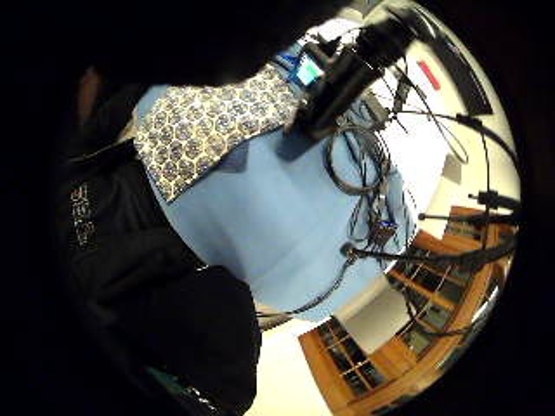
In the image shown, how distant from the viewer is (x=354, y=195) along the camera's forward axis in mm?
266

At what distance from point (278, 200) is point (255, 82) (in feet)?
0.825

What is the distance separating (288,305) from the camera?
25.7cm

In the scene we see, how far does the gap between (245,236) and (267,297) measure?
153 mm

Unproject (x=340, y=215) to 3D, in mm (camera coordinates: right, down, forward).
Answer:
(126, 33, 264)

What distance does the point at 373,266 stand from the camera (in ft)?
0.939

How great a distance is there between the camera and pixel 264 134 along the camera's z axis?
23.3cm

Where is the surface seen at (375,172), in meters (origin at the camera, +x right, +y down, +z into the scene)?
(0.226, -0.068, 0.270)

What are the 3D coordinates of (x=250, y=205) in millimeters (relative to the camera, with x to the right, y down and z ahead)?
(-57, 9, 236)

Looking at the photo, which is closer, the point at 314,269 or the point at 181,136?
the point at 181,136

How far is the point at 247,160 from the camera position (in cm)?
23.2

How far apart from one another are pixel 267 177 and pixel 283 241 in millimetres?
126

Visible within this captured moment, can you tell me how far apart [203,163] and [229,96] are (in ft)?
0.468

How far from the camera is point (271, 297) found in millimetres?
250

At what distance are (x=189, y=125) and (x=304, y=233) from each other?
30.5 centimetres

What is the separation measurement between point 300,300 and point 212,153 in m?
0.366

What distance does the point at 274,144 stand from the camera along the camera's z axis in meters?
0.237

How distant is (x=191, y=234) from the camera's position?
221 mm

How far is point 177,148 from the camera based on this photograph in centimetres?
19.0

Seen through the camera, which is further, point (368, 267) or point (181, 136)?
point (368, 267)
